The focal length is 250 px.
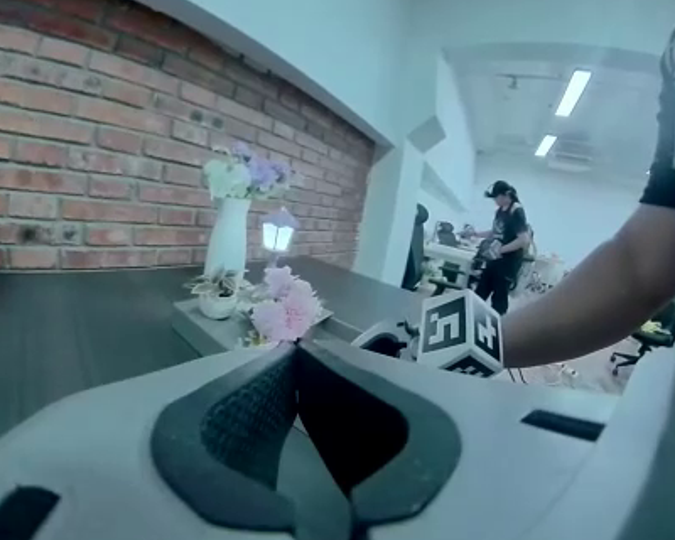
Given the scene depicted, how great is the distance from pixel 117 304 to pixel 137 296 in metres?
0.056

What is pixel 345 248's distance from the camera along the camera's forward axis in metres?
1.495

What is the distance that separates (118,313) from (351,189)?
1236 millimetres

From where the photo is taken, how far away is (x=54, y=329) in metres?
0.252

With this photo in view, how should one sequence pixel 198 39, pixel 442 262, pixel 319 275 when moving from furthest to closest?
pixel 442 262, pixel 319 275, pixel 198 39

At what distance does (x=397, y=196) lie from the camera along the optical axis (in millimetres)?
1454

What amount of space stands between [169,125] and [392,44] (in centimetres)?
131.5

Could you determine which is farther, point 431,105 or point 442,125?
point 442,125

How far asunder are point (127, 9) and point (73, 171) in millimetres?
428

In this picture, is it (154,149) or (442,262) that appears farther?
(442,262)

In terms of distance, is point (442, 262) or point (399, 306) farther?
point (442, 262)

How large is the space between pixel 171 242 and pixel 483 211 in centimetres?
547.5

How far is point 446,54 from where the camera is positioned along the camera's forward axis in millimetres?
1290

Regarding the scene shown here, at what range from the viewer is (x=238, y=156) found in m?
0.480

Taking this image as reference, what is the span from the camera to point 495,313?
276 mm

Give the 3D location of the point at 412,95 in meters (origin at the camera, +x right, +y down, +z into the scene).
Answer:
(0.480, -0.979, 1.267)

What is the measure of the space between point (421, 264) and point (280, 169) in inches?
68.62

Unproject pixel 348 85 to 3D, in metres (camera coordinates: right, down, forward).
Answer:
(0.073, -0.731, 0.864)

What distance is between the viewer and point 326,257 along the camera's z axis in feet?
4.404

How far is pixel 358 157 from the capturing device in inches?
52.85

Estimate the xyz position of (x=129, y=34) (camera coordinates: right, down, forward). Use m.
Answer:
(-0.471, -0.539, 0.305)

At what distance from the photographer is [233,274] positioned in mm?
399

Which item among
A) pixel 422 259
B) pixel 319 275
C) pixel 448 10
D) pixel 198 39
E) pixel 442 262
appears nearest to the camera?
pixel 198 39
